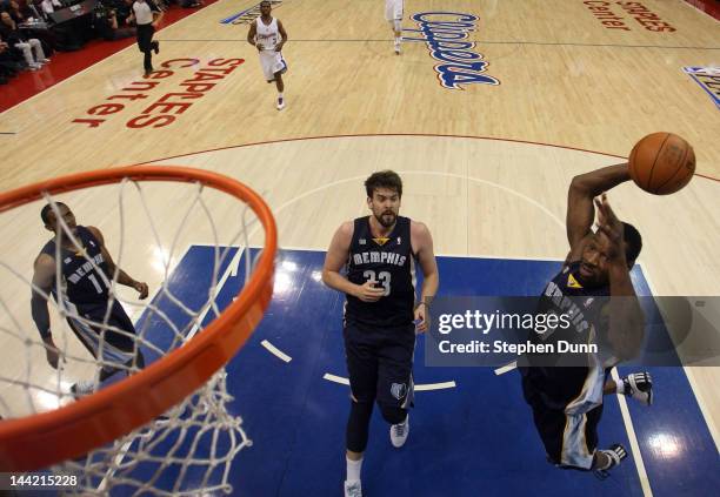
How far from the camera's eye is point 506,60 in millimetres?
10719

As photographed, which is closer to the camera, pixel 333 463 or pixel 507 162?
pixel 333 463

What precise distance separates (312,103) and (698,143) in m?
5.79

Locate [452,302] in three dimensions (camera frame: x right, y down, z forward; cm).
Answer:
(80, 47, 460)

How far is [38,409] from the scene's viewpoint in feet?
12.3

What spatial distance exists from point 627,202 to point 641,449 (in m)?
3.36

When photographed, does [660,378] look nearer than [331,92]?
Yes

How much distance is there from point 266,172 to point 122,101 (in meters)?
4.15

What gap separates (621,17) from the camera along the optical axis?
544 inches

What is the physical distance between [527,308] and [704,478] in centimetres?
167

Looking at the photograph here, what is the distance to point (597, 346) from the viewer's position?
270cm

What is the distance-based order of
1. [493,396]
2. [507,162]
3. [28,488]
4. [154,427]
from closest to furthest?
[154,427] < [28,488] < [493,396] < [507,162]

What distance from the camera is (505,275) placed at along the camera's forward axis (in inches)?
194

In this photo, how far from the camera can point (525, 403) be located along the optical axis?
374 cm

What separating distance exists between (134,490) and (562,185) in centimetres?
540

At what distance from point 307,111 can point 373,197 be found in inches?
236

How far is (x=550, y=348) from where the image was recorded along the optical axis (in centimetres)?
298

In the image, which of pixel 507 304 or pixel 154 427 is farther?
pixel 507 304

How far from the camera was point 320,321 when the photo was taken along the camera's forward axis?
176 inches

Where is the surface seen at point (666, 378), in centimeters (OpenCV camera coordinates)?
(226, 96, 390)

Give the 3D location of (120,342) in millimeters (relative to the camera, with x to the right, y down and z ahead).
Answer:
(-1577, 620, 3484)

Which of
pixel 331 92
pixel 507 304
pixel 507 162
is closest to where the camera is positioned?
pixel 507 304

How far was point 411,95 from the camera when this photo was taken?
29.9 ft
